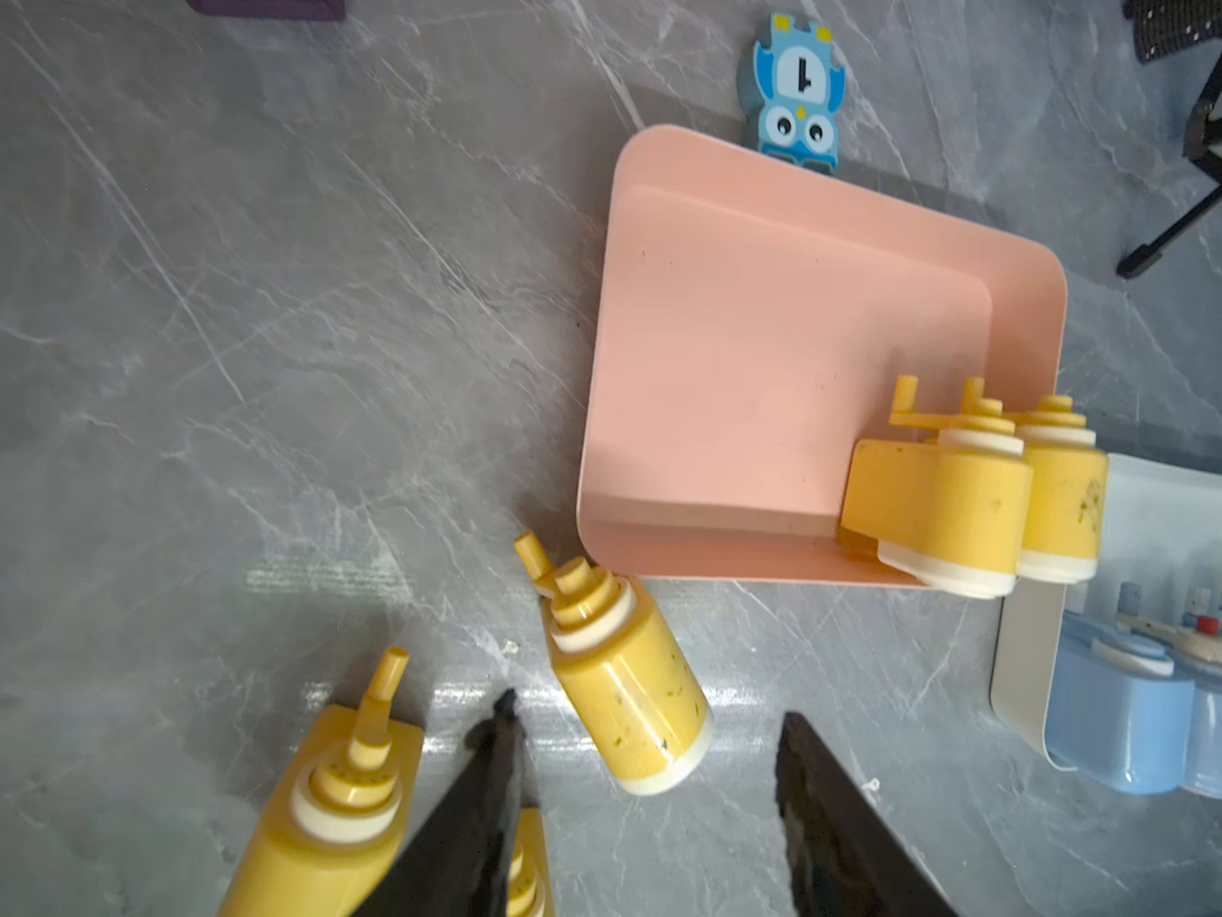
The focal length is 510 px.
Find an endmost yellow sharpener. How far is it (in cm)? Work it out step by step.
Location: (618, 660)
Opposite edges: (560, 681), (666, 624)
Size in the image = √((666 − 560)² + (681 − 624)²) = 120 px
Physical size ≈ 4.3 cm
Distance from the camera = focal length × physical size ÷ size in the image = 510 × 4.3 ÷ 120 = 18.3 cm
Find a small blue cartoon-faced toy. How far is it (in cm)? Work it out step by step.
Location: (790, 81)
Opposite edges: (738, 86), (843, 98)
Size in the image = √((843 − 738)² + (98 − 86)²) = 106 px
Physical size ≈ 5.7 cm
Distance from the camera = focal length × physical size ÷ size in the image = 510 × 5.7 ÷ 106 = 27.4 cm
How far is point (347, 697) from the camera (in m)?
0.236
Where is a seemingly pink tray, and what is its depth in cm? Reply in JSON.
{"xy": [786, 288], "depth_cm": 28.7}
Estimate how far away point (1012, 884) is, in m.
0.371
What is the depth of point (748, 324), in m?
0.281
